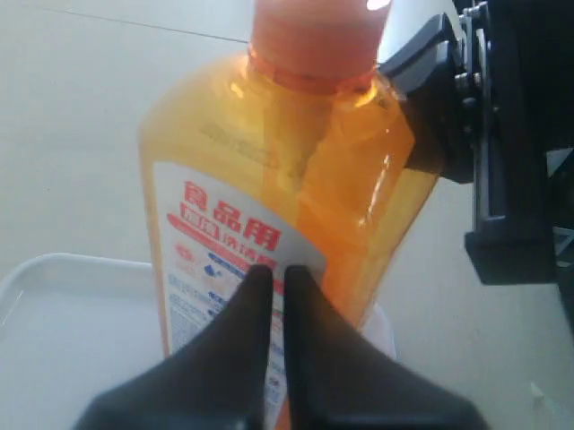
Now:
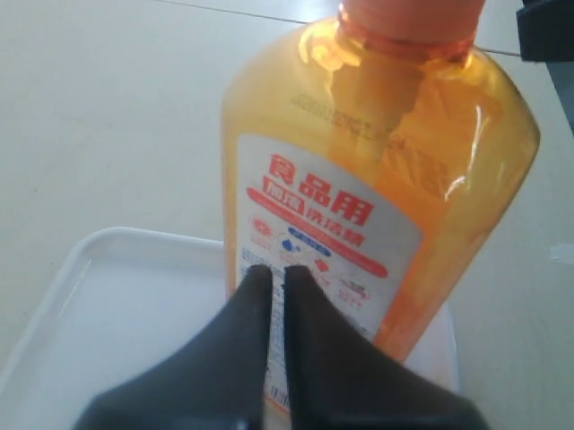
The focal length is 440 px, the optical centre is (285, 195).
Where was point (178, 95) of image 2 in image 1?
[123, 115]
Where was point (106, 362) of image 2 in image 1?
[38, 394]
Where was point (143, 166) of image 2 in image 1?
[83, 188]
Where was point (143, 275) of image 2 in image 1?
[80, 301]
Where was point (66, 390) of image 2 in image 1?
out of view
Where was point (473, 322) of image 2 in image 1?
[410, 335]
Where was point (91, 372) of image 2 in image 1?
[22, 404]
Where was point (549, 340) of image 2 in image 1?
[481, 349]
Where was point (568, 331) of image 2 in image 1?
[499, 340]
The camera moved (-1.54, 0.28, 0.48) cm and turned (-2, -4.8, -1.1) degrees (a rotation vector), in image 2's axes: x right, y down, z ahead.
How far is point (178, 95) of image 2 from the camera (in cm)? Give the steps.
Same point in image 1: (123, 115)
Lens distortion: small
With the camera's turn undone = (123, 115) rotated by (2, 4.8, 1.1) degrees = (164, 99)
Disparity in x = 164 − 178 = -14 px
Pixels from centre = 164 − 285 = -121 px
Depth = (focal length × move right − pixels from centre × move ahead) ÷ disparity = (440 × (-1.54) − (-121) × 0.48) ÷ (-14) = (-677.6 − (-58.08)) ÷ (-14) = -619.52 ÷ (-14) = 44.3 cm
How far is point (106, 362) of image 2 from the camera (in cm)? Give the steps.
Same point in image 1: (38, 394)
Lens distortion: small
With the camera's turn undone = (38, 394) rotated by (2, 4.8, 1.1) degrees = (84, 364)
Disparity in x = 84 − 106 = -22 px
Pixels from centre = 84 − 285 = -201 px
Depth = (focal length × move right − pixels from centre × move ahead) ÷ disparity = (440 × (-1.54) − (-201) × 0.48) ÷ (-22) = (-677.6 − (-96.48)) ÷ (-22) = -581.12 ÷ (-22) = 26.4 cm
